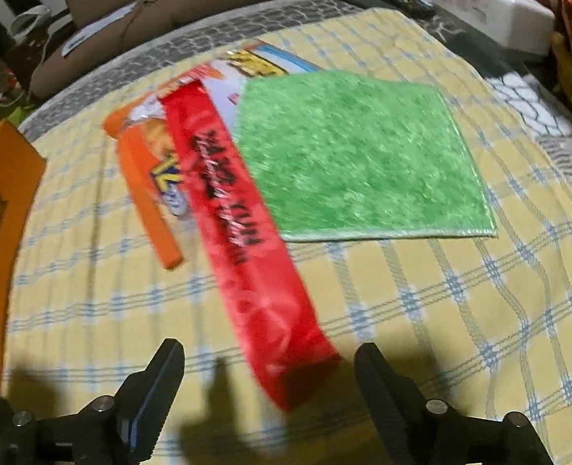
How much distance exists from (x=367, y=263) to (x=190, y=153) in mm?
143

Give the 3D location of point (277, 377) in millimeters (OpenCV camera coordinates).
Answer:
(-4, 71, 137)

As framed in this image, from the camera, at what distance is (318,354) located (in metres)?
0.138

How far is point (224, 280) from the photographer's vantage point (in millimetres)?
162

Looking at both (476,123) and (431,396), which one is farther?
(476,123)

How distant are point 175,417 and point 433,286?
15.9 centimetres

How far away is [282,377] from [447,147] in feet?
0.604

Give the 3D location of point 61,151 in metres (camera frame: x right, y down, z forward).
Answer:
(-0.285, -0.114, 0.304)

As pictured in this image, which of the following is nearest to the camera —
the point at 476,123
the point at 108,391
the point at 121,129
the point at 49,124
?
the point at 108,391

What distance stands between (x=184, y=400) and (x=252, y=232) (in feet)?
0.332

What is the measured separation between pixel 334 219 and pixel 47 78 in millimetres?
1183

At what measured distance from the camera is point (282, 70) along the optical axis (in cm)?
25.0

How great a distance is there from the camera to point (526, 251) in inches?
5.75

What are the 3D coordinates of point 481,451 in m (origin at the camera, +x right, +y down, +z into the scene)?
(0.055, 0.057, 0.053)

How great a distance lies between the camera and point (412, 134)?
19.5cm

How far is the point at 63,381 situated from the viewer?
0.149m

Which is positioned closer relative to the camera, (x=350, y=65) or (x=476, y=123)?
(x=476, y=123)

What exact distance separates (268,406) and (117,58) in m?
0.623

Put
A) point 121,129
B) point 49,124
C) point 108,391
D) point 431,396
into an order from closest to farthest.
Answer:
point 431,396, point 108,391, point 121,129, point 49,124

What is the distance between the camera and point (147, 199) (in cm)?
20.6

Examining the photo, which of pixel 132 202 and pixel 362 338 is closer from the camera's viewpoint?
pixel 362 338

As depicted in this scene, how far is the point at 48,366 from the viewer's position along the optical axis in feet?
0.516

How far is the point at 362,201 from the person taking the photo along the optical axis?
0.579 ft
